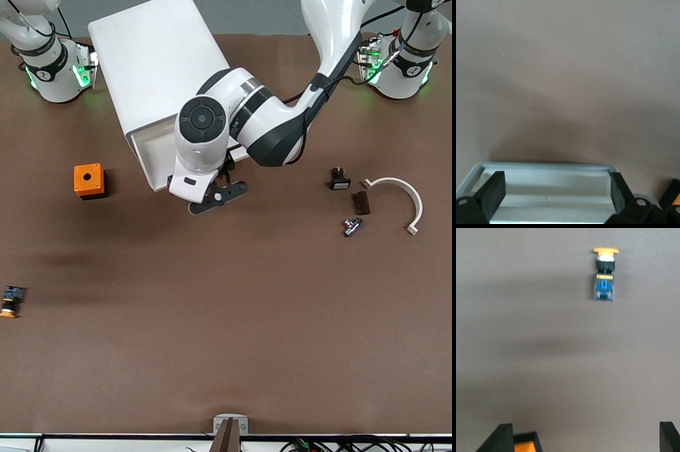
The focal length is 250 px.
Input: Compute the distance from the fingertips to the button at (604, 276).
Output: 253 millimetres
